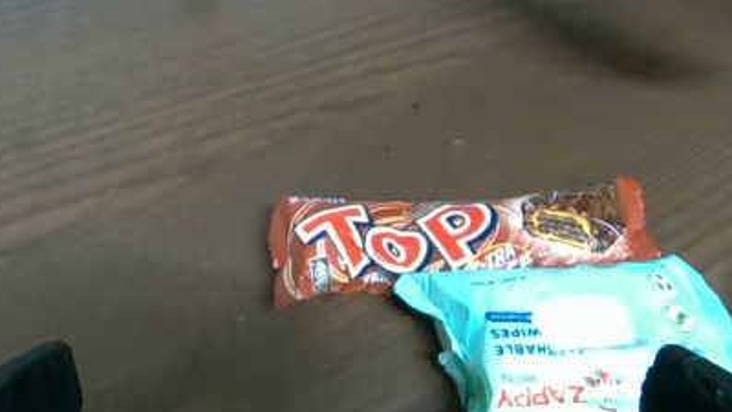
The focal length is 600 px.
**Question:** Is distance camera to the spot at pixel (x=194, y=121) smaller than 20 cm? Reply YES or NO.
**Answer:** NO.

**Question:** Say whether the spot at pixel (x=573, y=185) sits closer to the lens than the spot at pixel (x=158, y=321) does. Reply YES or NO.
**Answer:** NO.

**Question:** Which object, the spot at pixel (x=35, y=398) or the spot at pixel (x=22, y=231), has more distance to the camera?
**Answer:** The spot at pixel (x=22, y=231).

